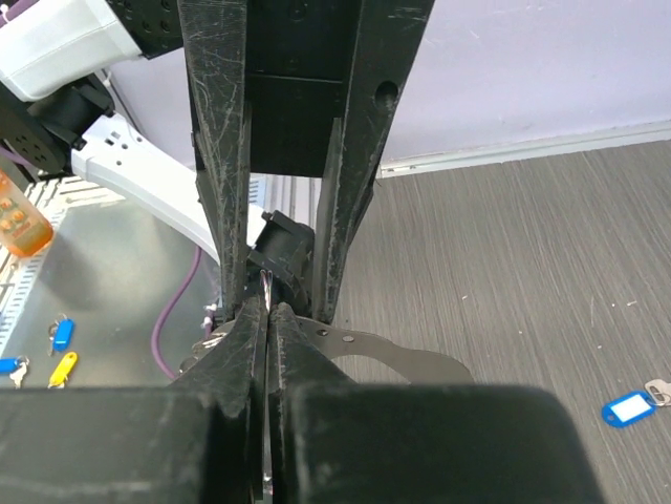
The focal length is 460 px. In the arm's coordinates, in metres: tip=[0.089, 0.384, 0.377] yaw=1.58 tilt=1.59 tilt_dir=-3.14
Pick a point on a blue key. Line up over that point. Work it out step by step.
Blue key: pixel (633, 406)
Where the gripper would land: below the image
Offset right in the image ≈ 0.269 m
Offset up in the image ≈ 0.085 m
Image right, in the arm's axes = (cos(yaw), sin(yaw)) = (cos(1.58), sin(1.58)) = (-0.009, 1.000)
Image up, in the arm's axes = (-sin(yaw), cos(yaw)) = (-1.000, -0.009)
Move = offset right × image right + offset up × image up = 0.269 × (-0.009, 1.000) + 0.085 × (-1.000, -0.009) = (-0.087, 0.268) m
New position = tip + move = (0.089, 0.384) + (-0.087, 0.268) = (0.002, 0.652) m
Length of the move = √((-0.087)² + 0.268²) = 0.282 m
Lined up before the move (within 0.02 m)? 0.282 ≥ 0.02, so no
